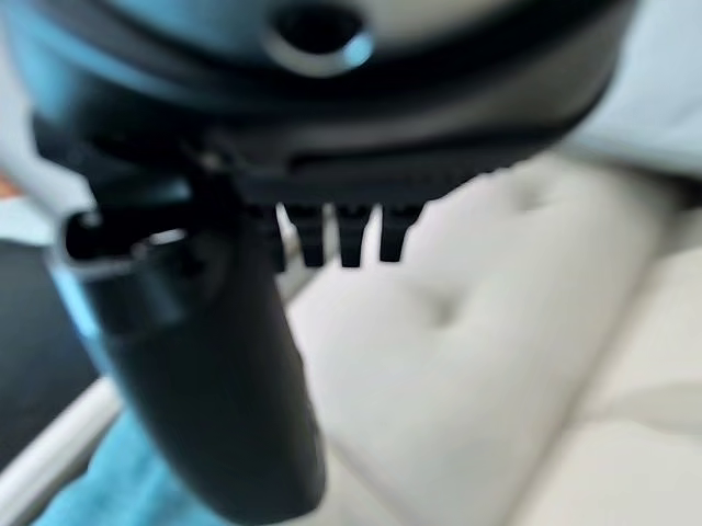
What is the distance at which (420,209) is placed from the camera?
9.9 cm

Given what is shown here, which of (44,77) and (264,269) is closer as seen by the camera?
(44,77)

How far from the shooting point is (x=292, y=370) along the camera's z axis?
0.277 feet

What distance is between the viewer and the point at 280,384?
0.08 meters

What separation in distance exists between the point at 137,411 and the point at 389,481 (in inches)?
13.38

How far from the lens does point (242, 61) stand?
4.4 cm

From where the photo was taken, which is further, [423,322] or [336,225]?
[423,322]

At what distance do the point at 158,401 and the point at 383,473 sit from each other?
1.114ft

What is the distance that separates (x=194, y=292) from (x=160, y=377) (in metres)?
0.02

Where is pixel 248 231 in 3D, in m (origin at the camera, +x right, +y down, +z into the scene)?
(-0.022, -0.009, 0.070)

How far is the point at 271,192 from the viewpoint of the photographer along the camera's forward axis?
0.07 metres

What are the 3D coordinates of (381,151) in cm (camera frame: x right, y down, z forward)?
(0.5, -2.1, 5.6)

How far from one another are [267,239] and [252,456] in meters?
0.05

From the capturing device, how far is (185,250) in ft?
0.20

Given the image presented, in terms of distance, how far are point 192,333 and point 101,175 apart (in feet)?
0.10

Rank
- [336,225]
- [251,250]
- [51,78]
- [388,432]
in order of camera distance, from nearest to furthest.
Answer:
[51,78] < [251,250] < [336,225] < [388,432]

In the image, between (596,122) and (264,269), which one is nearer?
(264,269)

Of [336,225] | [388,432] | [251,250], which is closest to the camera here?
[251,250]

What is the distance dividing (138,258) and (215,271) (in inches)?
0.50

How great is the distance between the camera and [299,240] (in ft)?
0.38

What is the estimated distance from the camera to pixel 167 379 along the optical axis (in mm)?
65

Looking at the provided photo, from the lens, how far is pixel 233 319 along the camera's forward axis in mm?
68

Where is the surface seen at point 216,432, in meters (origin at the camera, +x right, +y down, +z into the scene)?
(-0.030, 0.036, 0.075)
